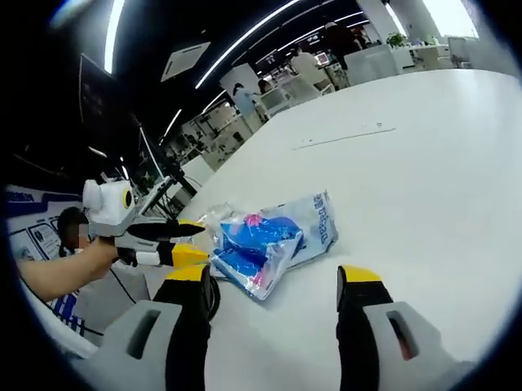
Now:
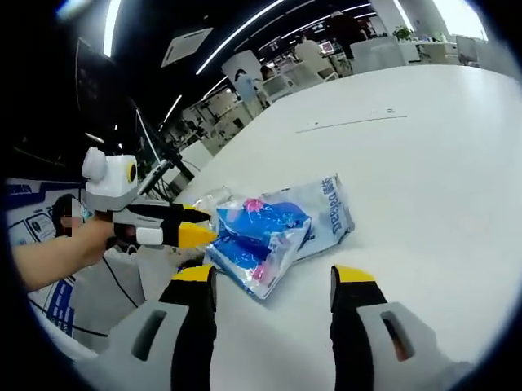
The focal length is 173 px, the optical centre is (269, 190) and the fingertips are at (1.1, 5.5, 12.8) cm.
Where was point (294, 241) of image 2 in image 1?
[287, 250]
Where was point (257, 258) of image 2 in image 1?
[257, 266]
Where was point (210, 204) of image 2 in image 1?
[214, 219]
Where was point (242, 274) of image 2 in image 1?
[244, 280]
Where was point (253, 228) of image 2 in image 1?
[253, 240]
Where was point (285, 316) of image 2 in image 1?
[281, 315]
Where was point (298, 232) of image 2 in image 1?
[291, 242]
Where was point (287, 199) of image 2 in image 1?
[283, 214]
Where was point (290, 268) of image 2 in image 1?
[284, 274]
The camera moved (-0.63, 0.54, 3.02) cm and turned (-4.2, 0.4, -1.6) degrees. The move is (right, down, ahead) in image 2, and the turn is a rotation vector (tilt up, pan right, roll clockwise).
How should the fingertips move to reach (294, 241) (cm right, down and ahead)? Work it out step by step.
Same point in image 1: (287, 250)
Lens distortion: small
Corrected for the turn = (287, 250) rotated by (4.2, -0.4, 1.6) degrees = (284, 237)
Parallax in x = 284 − 294 = -10 px
Pixels from centre = 284 − 269 = 15 px
Depth = (focal length × move right − pixels from centre × move ahead) / parallax = (173 × (-0.63) − 15 × 3.02) / (-10) = (-108.99 − 45.3) / (-10) = -154.29 / (-10) = 15.4 cm
Right of the camera ≈ 2.3 cm
Down from the camera ≈ 4.8 cm
Offset = (right, down, depth) − fingertips = (2.3, 4.8, 15.4) − (1.1, 5.5, 12.8) = (1.2, -0.7, 2.6) cm
Between the fingers? no
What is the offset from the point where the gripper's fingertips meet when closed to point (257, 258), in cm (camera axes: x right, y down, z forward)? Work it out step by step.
Same point in image 1: (257, 266)
Lens distortion: small
Corrected for the turn = (257, 266) rotated by (4.2, -0.4, 1.6) degrees = (254, 251)
Parallax in y = 251 − 258 = -7 px, too small to triangulate
Depth by eye ≈ 18.8 cm
Right of the camera ≈ -1.4 cm
Down from the camera ≈ 7.9 cm
Offset = (right, down, depth) − fingertips = (-1.4, 7.9, 18.8) − (1.1, 5.5, 12.8) = (-2.5, 2.4, 6.0) cm
Between the fingers? no
